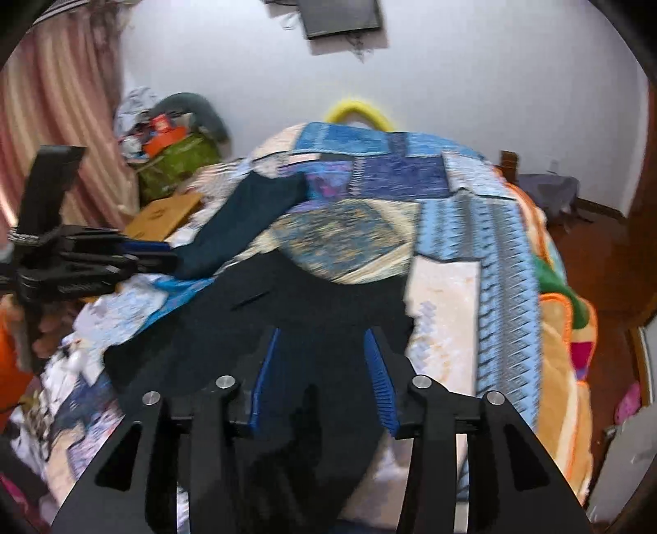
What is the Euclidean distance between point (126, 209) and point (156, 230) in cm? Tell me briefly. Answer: A string stretched from point (126, 209) to point (156, 230) would measure 104.5 cm.
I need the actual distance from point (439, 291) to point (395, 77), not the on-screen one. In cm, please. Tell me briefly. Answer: The real-world distance between point (439, 291) and point (395, 77) is approximately 126.5 cm.
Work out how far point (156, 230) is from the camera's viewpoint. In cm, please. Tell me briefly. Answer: Point (156, 230) has a depth from the camera of 67.8 cm.
